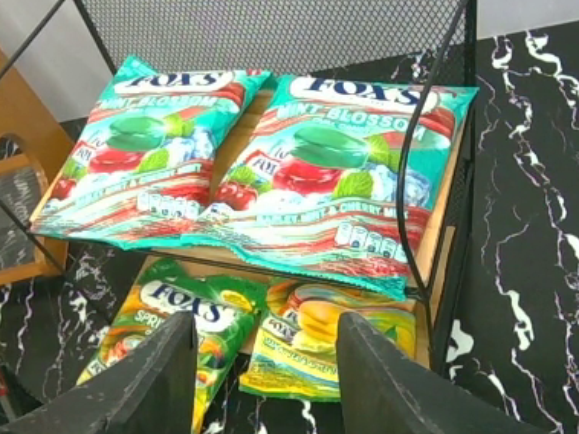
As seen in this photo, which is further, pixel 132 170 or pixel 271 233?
pixel 132 170

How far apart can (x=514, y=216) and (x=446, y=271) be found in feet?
0.52

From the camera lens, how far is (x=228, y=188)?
0.36 metres

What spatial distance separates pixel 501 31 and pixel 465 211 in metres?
0.29

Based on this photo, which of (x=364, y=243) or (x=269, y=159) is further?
(x=269, y=159)

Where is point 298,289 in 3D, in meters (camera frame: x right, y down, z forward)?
(0.007, 0.058, 0.473)

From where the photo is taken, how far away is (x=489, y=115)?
1.994 ft

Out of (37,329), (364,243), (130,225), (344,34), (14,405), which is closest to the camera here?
(364,243)

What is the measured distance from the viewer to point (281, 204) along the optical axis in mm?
340

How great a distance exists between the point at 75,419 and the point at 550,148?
22.25 inches

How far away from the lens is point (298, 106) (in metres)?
0.39

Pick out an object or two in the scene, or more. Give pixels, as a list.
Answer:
- shelf (277, 9)

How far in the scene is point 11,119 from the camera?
58.9 cm

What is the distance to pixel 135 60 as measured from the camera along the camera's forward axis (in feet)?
1.55

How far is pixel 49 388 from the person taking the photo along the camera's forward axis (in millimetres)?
532

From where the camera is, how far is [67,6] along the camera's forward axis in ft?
2.08

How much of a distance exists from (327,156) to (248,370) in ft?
0.62

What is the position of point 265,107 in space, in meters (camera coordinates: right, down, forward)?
(-0.017, -0.074, 0.410)
